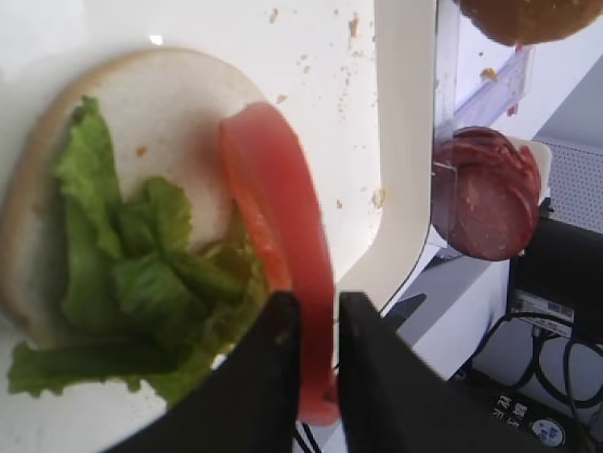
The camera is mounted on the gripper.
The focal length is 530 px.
> Give the depth of point <202, 261> relative to the camera. Tell me briefly.
14.6 cm or so.
> What's the distance from my viewpoint to point <343, 14>? Tell me briefly.
Around 20.1 cm.
> Camera distance of point <174, 165>? Tell me briefly.
Looks like 14.3 cm.
> Which one's further back, point <538, 266> or point <96, 426>? Tell me briefly.
Farther: point <538, 266>
> Measure how much further back point <484, 22> is relative to point <173, 209>. Tell me briefly.
It's 8.0 cm farther away.
> Next, the distance between point <96, 426> and point <538, 266>. Tell me briefly.
Close to 37.9 cm.
